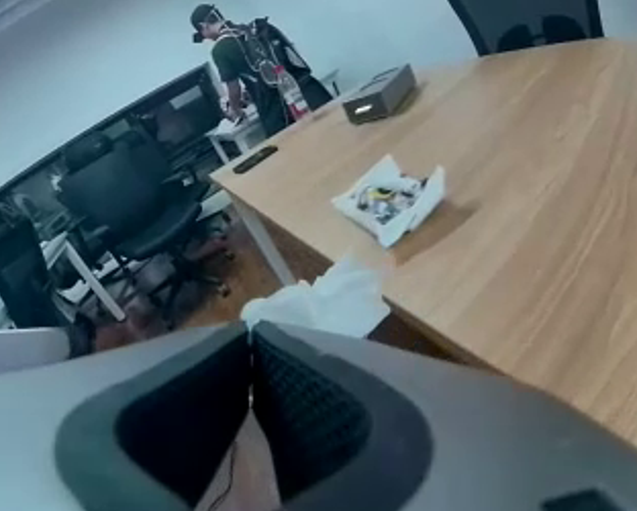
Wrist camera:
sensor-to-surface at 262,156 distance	0.9 m
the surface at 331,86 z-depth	2.1 m
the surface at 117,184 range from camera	1.6 m
